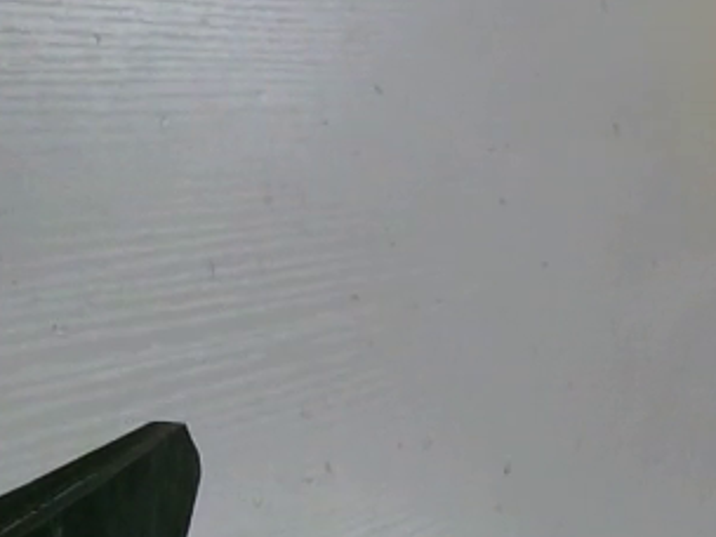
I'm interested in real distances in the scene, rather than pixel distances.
The segment joining the spot at pixel 465,500 and the spot at pixel 396,126 has a length of 4.8 inches.
The 3D distance between the spot at pixel 206,274 and the spot at pixel 116,498 comes to 5.3 inches.
Of the spot at pixel 116,498 and the spot at pixel 465,500, the more distant from the viewpoint is the spot at pixel 465,500.
